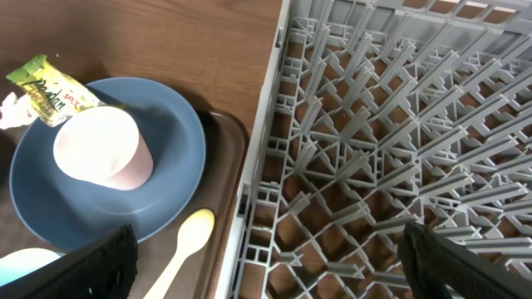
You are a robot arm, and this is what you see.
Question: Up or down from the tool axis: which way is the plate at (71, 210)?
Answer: down

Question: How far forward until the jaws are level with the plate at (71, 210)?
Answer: 17.2 centimeters

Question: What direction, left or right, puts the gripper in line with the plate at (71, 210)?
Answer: left

